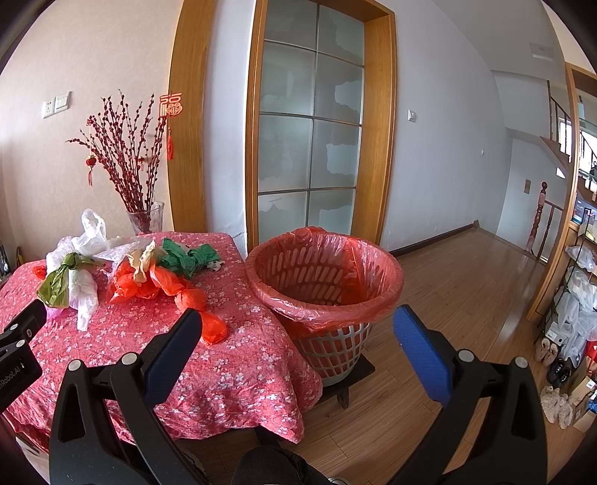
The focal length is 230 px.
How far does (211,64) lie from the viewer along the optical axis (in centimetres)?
73.5

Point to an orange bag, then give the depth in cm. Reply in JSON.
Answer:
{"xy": [324, 283], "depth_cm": 56.5}

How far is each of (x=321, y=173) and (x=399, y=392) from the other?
56.79 inches

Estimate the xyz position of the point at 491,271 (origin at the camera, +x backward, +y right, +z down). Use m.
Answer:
(-1.752, 2.012, 0.294)

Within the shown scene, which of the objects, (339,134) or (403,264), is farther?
(403,264)

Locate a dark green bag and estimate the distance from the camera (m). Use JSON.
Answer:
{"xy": [186, 257], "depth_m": 0.331}

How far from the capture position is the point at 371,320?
31.2cm

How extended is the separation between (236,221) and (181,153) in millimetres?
430

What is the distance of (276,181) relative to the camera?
1457 mm

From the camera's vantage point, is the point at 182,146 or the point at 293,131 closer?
the point at 182,146

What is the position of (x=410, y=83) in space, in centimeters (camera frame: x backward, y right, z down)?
(-128.7, 86.0, -121.9)

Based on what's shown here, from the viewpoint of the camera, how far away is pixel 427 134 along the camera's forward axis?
5.165 feet

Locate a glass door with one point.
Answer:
(309, 149)

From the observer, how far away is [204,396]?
0.201 meters

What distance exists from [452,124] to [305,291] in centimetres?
234.7

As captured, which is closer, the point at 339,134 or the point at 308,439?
the point at 308,439

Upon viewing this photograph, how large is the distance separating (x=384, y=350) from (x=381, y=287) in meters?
0.810

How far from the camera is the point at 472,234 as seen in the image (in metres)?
2.665

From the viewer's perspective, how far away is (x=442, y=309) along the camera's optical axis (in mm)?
1291

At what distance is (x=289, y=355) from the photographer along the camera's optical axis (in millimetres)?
253
